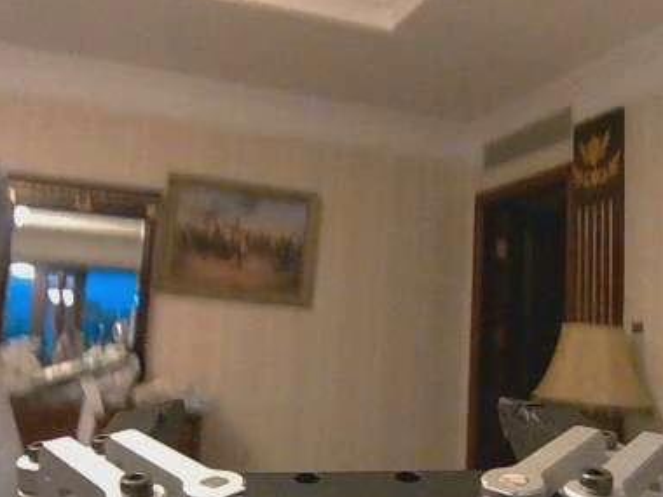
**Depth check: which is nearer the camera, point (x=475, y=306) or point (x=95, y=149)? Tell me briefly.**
I'd say point (x=95, y=149).

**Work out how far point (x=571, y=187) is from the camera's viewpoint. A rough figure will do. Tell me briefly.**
Point (x=571, y=187) sits about 3.2 metres away.

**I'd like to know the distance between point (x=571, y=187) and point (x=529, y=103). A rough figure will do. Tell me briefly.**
They're about 0.6 metres apart.

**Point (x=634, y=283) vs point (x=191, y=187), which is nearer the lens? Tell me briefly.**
Point (x=634, y=283) is closest.

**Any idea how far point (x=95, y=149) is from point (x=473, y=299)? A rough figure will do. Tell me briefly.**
Estimated: 2.2 metres.

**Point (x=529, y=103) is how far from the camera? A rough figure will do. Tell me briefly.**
About 3.6 metres from the camera.

